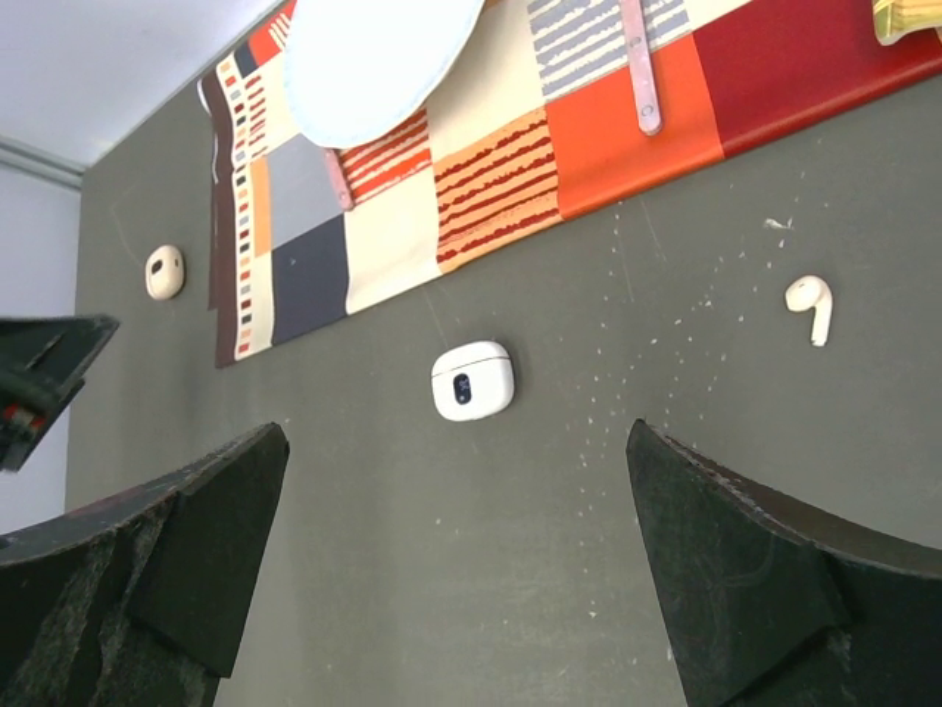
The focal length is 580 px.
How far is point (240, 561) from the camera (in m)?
0.12
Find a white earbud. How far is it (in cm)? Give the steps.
Position in the image: (810, 293)
Opposite edges: (796, 280), (829, 328)
Size in the image = √((829 − 796)² + (328 − 280)²) = 58 px
Real size ≈ 2.6 cm
Depth = focal length × real size ÷ size in the image = 580 × 2.6 ÷ 58 = 26.0 cm
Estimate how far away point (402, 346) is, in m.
0.41
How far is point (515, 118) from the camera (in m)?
0.38
